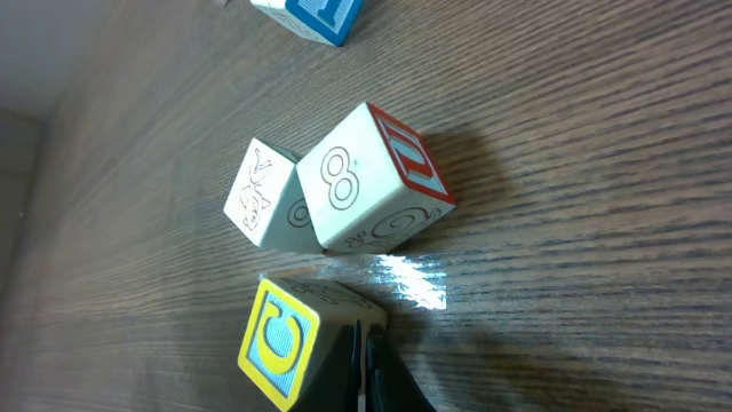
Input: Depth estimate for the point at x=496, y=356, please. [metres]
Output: 0.094
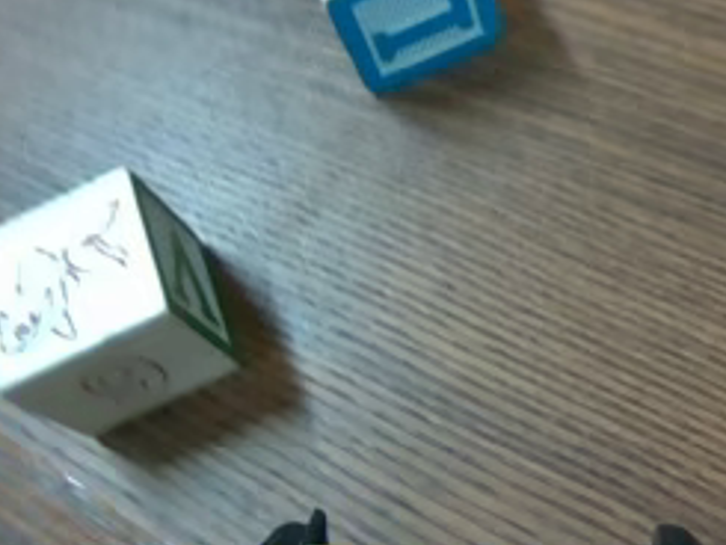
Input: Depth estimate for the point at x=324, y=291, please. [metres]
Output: 0.180
